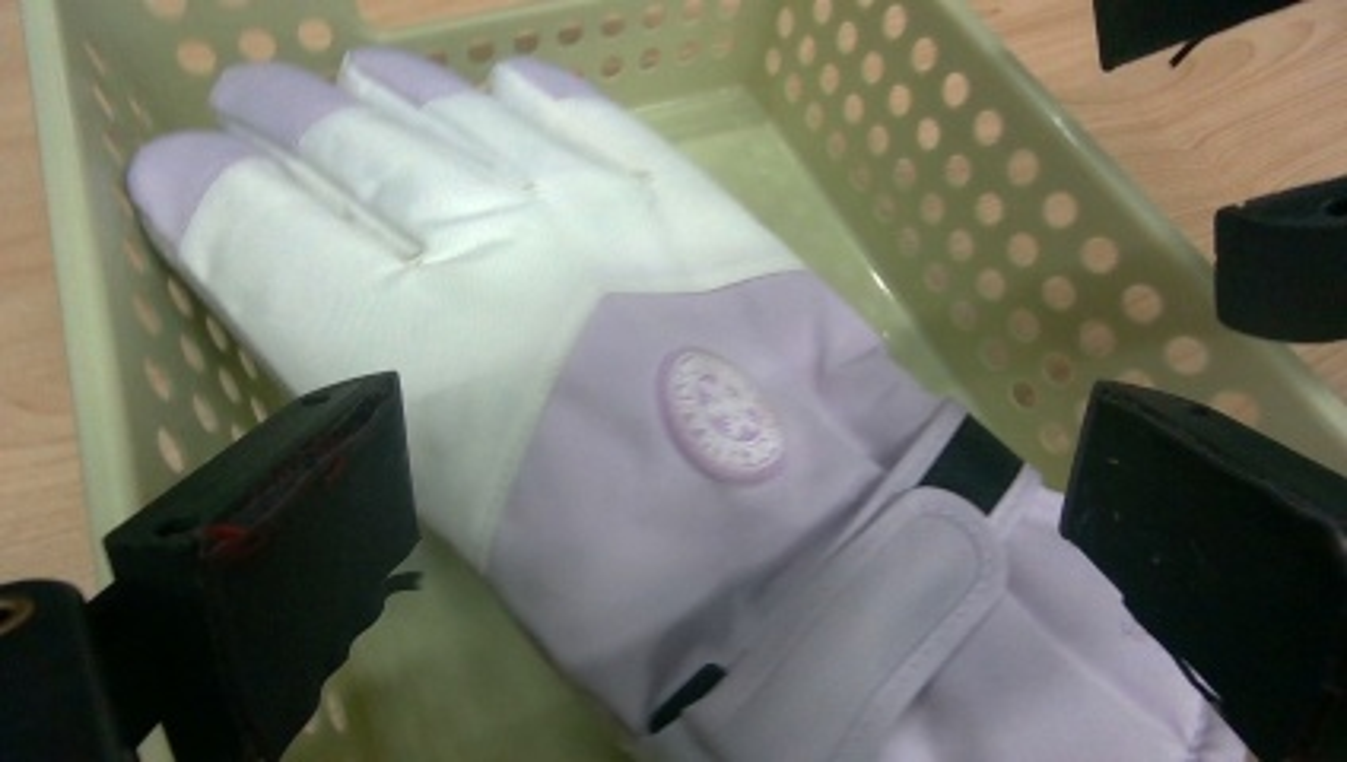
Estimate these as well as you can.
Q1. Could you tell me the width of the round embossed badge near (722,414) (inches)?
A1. 1.1 in.

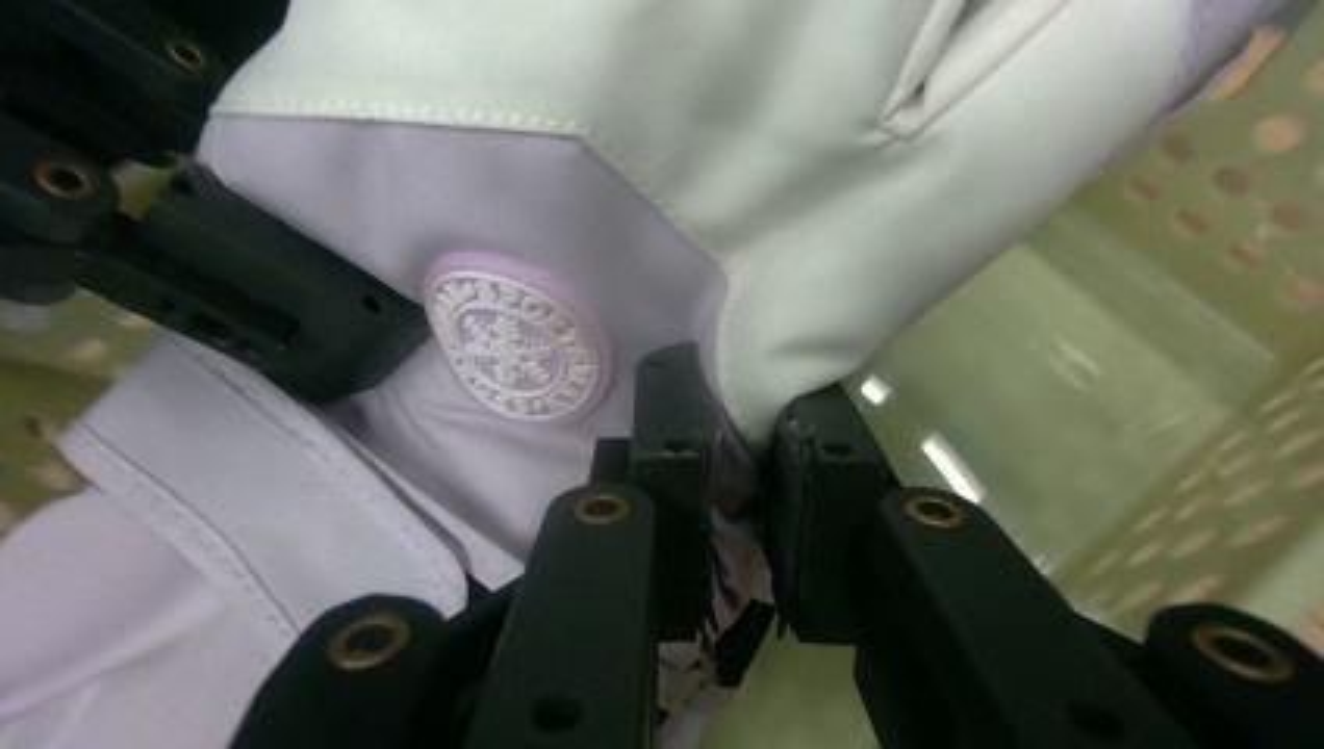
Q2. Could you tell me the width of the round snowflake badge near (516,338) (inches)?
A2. 1.0 in.

